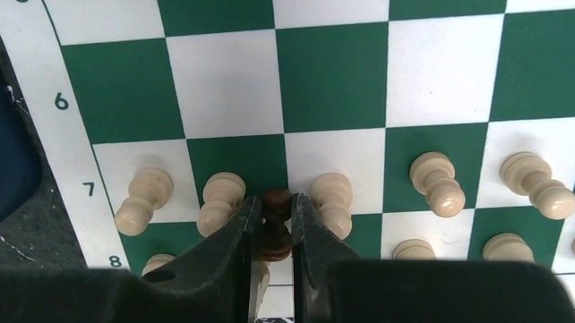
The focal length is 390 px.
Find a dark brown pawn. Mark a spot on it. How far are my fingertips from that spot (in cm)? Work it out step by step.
Where the fingertips would meet: pixel (275, 204), depth ≈ 14.9 cm
Dark brown pawn: pixel (275, 240), depth ≈ 14.8 cm
Ahead = object depth − fingertip depth = 14.8 − 14.9 = -0.1 cm
Right of the fingertips ≈ 0.0 cm
Down from the fingertips ≈ 1.3 cm
Straight-line distance = √(ahead² + right² + down²) = √((-0.1)² + 0.0² + 1.3²) = 1.3 cm
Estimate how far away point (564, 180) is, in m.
0.148
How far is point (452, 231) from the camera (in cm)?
16.0
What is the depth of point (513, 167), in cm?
14.1
